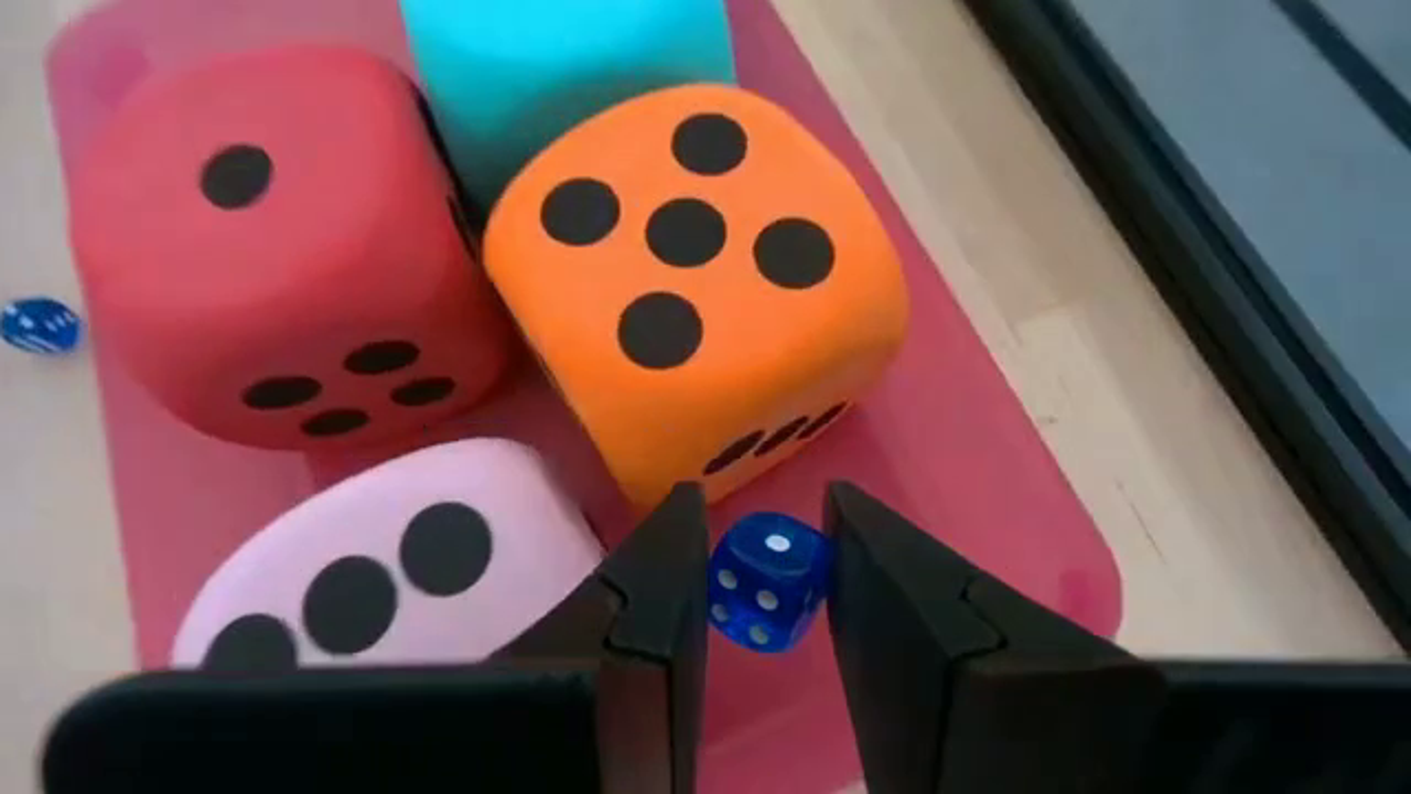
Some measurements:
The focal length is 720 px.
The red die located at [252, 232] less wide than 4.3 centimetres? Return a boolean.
False
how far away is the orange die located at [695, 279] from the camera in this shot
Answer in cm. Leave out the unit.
15.1
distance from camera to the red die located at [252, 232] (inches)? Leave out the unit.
6.2
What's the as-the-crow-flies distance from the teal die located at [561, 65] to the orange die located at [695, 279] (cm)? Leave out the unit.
6.5
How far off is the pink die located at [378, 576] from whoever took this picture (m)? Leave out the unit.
0.132
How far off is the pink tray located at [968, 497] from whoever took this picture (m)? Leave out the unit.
0.211
